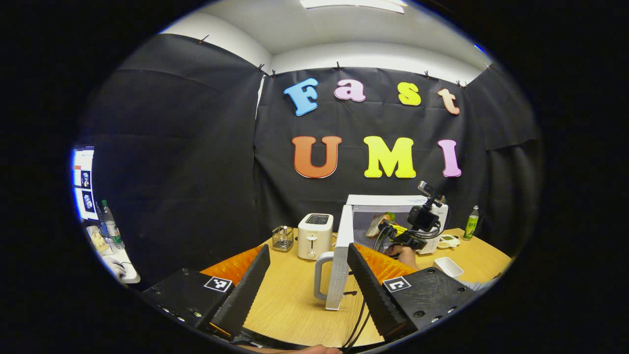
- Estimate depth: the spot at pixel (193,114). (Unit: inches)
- Approximately 23.8 inches.
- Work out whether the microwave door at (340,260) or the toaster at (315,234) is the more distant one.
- The toaster.
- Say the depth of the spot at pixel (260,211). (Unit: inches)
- Approximately 39.8 inches.
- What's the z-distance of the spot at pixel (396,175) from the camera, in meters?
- Approximately 0.906 meters.
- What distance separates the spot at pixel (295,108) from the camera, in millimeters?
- Approximately 1029 millimeters.
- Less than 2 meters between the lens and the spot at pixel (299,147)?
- Yes.
